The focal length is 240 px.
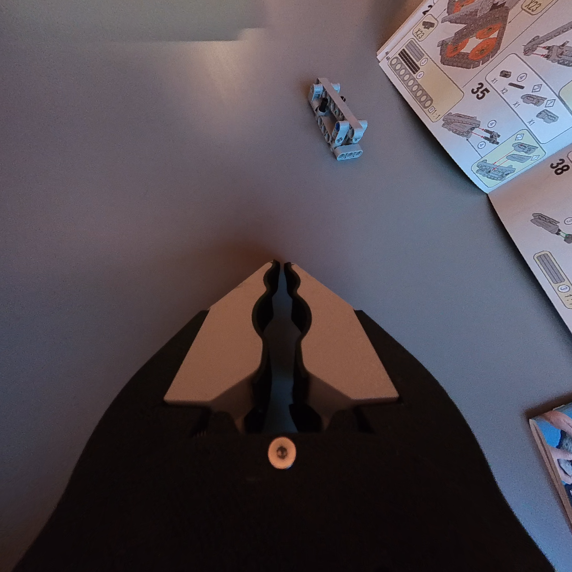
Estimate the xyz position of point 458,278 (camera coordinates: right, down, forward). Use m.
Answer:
(0.132, -0.005, 0.184)

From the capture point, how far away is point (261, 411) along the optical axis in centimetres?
12.8

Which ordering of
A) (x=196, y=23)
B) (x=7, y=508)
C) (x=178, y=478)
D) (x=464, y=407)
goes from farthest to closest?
(x=196, y=23) > (x=464, y=407) > (x=7, y=508) > (x=178, y=478)

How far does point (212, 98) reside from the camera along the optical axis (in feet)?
0.610

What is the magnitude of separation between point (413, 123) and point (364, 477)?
0.282 meters

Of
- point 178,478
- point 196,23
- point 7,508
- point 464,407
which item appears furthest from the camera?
point 196,23

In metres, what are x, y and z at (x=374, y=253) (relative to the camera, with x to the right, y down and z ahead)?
(0.064, -0.024, 0.175)

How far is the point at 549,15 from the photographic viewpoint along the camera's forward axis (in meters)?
0.161

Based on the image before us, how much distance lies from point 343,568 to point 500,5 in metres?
0.329

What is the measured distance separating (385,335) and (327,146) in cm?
17.2

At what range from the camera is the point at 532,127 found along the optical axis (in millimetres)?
176

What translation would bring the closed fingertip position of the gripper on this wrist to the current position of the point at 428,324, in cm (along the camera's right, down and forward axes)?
(10.1, 4.0, 1.4)

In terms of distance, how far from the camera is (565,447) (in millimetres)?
154

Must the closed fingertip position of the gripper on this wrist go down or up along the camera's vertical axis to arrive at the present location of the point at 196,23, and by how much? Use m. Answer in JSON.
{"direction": "up", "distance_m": 0.212}

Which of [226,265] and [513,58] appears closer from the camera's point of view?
[226,265]

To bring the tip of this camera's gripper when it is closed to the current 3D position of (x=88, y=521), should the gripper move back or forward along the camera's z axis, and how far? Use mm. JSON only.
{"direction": "back", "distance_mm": 112}

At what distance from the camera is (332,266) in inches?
6.49

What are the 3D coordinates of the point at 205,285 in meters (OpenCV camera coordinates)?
(-0.048, 0.000, 0.144)

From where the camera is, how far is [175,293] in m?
0.139

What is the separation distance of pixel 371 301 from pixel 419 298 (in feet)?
0.126

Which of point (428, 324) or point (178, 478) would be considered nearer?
point (178, 478)

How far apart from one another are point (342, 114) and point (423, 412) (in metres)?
0.200

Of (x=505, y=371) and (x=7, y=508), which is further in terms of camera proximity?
(x=505, y=371)

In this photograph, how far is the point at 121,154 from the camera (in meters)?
0.157

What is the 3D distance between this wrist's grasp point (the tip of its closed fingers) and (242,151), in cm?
9.5

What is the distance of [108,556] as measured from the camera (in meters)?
0.038

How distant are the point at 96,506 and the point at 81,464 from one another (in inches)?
0.53
